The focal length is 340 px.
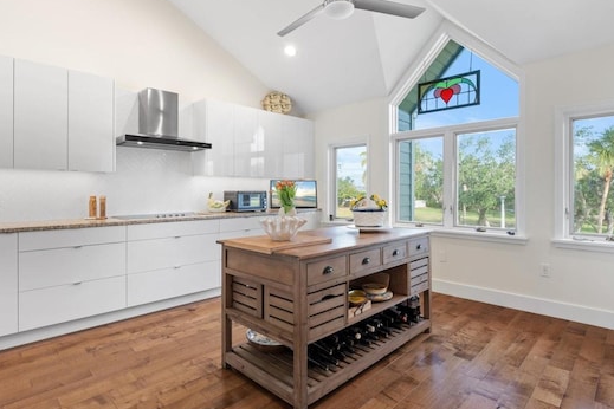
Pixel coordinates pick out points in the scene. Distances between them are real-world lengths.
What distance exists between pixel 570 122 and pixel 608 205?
82cm

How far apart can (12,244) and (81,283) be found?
592mm

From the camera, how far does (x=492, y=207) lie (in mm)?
3798

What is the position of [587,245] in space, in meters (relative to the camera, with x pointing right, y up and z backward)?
(2.47, -0.36, -3.11)

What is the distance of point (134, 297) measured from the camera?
321 centimetres

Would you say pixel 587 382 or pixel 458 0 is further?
pixel 458 0

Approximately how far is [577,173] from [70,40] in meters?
5.13

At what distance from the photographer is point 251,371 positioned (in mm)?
2113

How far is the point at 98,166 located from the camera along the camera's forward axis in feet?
10.9

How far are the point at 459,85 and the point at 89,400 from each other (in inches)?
174

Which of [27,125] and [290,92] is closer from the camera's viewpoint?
[27,125]

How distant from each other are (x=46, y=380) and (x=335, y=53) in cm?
412

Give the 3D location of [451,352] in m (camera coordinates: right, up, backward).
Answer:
(1.05, -1.09, -2.57)

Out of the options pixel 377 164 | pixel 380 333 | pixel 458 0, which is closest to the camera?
pixel 380 333

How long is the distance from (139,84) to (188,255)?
81.8 inches

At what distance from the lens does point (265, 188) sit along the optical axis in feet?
16.9

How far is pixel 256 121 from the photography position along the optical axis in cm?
468

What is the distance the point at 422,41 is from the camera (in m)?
4.12

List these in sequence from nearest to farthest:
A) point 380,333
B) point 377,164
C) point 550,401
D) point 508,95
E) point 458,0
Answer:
1. point 550,401
2. point 380,333
3. point 458,0
4. point 508,95
5. point 377,164

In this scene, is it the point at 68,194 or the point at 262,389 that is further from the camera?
the point at 68,194

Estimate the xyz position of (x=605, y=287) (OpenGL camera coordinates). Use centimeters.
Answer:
(257, -72, -306)

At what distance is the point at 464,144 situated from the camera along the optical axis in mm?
3982

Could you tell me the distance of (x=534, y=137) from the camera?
11.1ft
